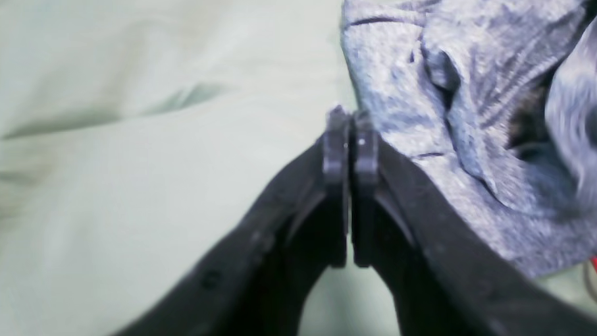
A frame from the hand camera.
The surface at 97,266 lies at roughly twenty-one centimetres from the camera.
Out of the surface at 158,118 and the surface at 89,288, closest to the camera is the surface at 89,288.
By my estimate, the surface at 402,214 is seven centimetres from the camera.
Checking the surface at 40,103 against the surface at 588,161, the one with less depth is the surface at 588,161.
From the surface at 97,266 to the surface at 588,161 it is twenty-eight centimetres.
The camera sees the surface at 200,93 at a depth of twenty-five centimetres.
The actual distance between the surface at 158,118 and the surface at 402,214 is close to twenty centimetres.
